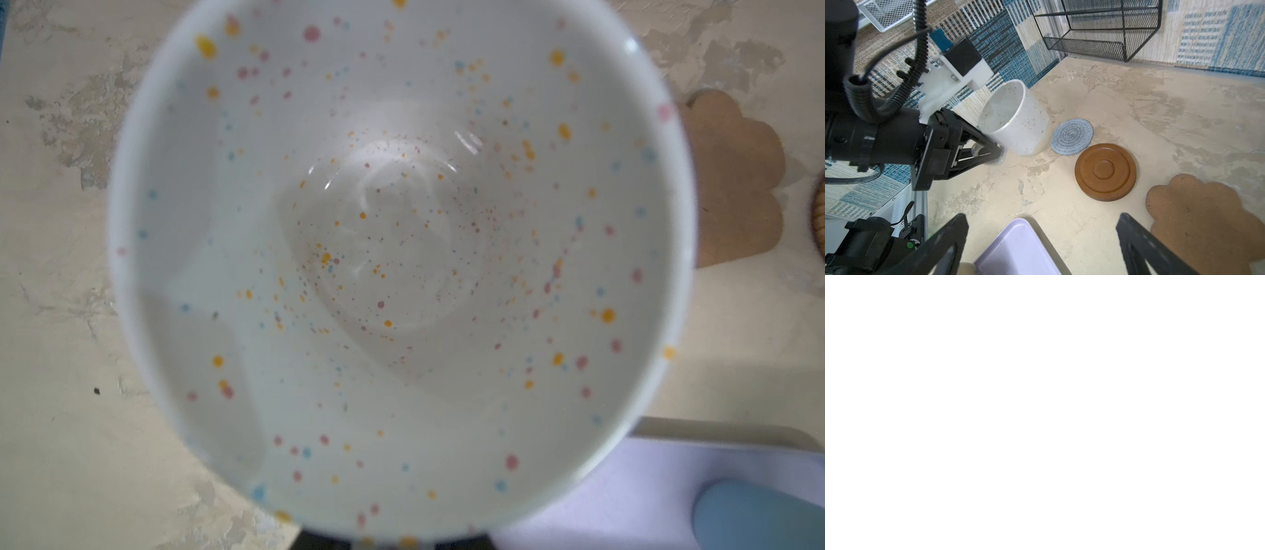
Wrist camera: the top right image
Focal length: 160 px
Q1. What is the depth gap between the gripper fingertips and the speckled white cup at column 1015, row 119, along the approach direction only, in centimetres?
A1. approximately 12.2 cm

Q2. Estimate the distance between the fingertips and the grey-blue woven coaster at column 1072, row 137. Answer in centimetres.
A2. approximately 29.7 cm

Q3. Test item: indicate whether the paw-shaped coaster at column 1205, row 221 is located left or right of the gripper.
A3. right

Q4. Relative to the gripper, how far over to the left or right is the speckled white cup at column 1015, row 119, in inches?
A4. left 1.2 in

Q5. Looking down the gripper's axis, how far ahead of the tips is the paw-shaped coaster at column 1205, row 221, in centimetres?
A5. approximately 6.8 cm

